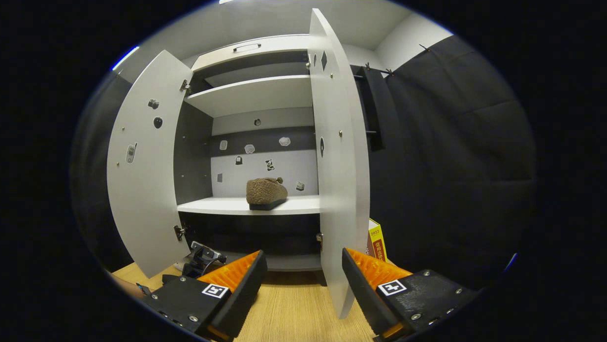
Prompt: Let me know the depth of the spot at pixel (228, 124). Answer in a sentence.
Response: The range from the camera to the spot at pixel (228, 124) is 67.0 cm.

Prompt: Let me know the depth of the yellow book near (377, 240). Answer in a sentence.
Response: The range from the camera to the yellow book near (377, 240) is 39.5 cm.

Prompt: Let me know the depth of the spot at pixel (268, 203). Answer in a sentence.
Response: The range from the camera to the spot at pixel (268, 203) is 37.3 cm.

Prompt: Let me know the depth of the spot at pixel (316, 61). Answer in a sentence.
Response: The range from the camera to the spot at pixel (316, 61) is 26.4 cm.

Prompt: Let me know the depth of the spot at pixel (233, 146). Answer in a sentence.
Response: The range from the camera to the spot at pixel (233, 146) is 67.0 cm.

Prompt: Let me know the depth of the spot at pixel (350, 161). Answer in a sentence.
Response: The range from the camera to the spot at pixel (350, 161) is 14.9 cm.

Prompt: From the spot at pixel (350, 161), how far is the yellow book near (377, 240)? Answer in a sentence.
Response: The straight-line distance between the spot at pixel (350, 161) and the yellow book near (377, 240) is 39.4 cm.

